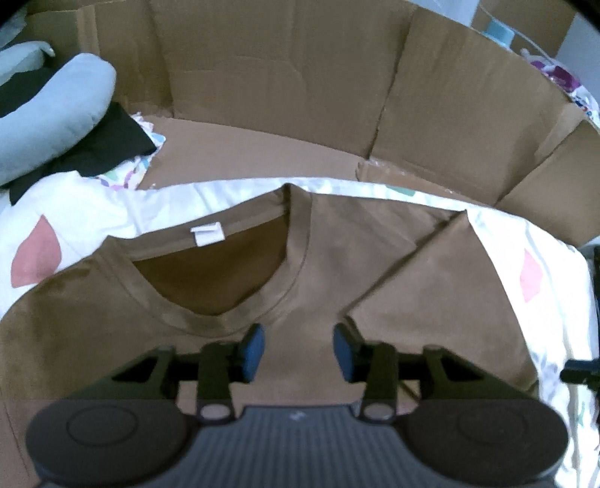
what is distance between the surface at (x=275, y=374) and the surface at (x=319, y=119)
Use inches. The distance is about 11.8 in.
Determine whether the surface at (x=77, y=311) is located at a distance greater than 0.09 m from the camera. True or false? True.
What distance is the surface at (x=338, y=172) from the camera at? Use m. 0.328 m or so.
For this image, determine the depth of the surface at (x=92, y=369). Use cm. It's about 16.7 cm away.
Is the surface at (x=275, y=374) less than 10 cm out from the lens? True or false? False.
